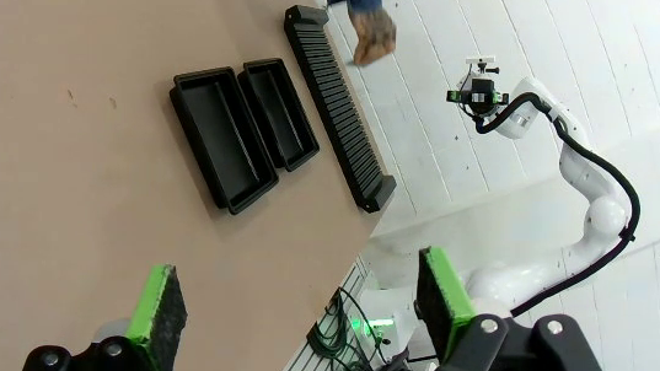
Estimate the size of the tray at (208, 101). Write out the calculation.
True size ≈ 19.0 cm
Edge pixels: (197, 73), (251, 203)
Size in the image = √((251 − 197)² + (203 − 73)²) = 141 px
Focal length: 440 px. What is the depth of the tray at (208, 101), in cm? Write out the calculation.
Depth = focal length × true size ÷ size in the image = 440 × 19.0 ÷ 141 = 59.3 cm
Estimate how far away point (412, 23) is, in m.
2.085
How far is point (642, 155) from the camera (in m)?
1.706
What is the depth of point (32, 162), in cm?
35.2
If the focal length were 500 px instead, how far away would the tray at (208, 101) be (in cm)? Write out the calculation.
Depth = focal length × true size ÷ size in the image = 500 × 19.0 ÷ 141 = 67.4 cm
